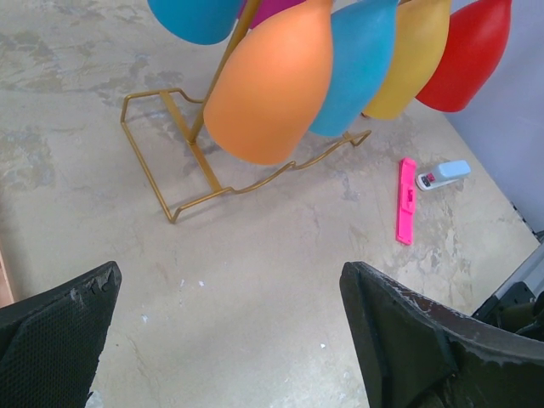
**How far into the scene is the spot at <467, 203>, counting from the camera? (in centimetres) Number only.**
67.3

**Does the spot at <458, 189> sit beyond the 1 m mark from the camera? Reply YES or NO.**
NO

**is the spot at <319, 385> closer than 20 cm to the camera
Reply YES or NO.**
NO

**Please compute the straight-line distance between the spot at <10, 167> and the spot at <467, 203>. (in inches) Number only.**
27.6

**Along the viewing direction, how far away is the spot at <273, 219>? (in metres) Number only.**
0.488

